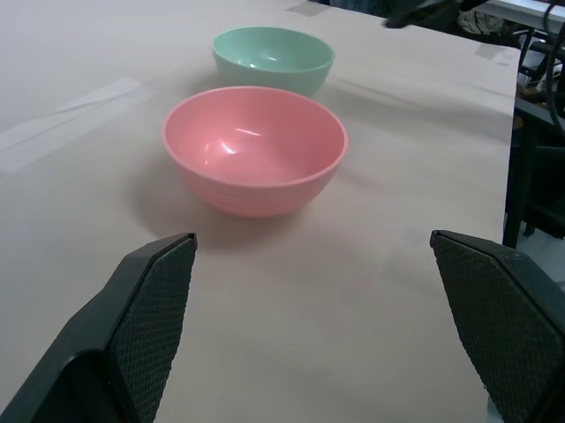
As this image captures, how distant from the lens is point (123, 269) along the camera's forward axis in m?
0.074

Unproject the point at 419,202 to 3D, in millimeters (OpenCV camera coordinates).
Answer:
(120, -9, 305)

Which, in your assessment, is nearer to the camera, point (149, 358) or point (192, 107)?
point (149, 358)

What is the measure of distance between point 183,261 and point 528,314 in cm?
7.6

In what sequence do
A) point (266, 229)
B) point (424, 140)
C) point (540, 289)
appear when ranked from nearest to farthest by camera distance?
point (540, 289) → point (266, 229) → point (424, 140)

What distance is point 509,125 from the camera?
1.418 ft

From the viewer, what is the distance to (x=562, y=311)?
6.0 centimetres

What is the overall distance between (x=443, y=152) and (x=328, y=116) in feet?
0.530

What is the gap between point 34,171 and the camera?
0.285 metres

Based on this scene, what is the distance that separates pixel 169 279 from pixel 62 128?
1.080 ft

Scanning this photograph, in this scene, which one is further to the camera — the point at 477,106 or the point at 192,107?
the point at 477,106

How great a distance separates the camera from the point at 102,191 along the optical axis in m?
0.272

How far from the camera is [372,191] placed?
0.305 metres

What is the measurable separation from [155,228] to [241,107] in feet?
0.440

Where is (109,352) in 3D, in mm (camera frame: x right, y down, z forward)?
(-28, 23, 56)

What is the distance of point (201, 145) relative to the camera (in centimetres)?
29.8

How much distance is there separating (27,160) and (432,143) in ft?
1.289

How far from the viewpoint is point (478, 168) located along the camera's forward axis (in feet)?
1.167

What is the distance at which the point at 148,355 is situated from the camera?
0.222ft

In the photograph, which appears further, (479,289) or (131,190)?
(131,190)

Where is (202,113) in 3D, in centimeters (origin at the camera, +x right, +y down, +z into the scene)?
(-6.7, -8.4, 29.1)

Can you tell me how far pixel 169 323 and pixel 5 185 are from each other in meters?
0.276

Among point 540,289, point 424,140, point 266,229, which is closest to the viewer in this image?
point 540,289
